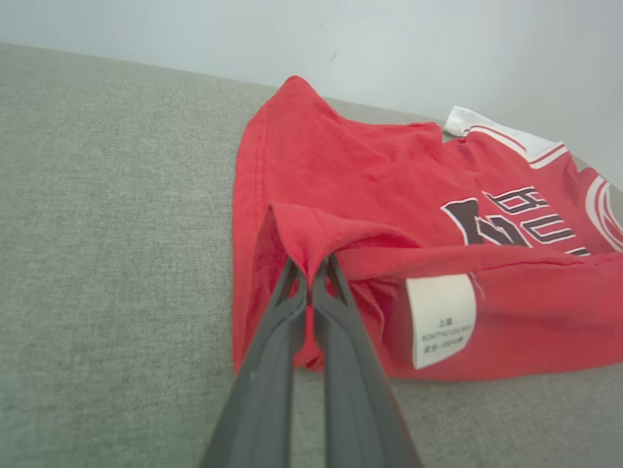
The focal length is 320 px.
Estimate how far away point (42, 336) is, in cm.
11.1
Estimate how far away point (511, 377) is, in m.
0.171
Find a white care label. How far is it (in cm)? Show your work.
Location: (442, 319)
Edges: (439, 277), (447, 357)
Span in pixels = sqrt((447 - 439)**2 + (357 - 277)**2) = 80 px
True span ~ 3.2 cm
Distance = focal length * true span / span in pixels = 320 * 3.2 / 80 = 12.8 cm
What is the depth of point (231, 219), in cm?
17.2
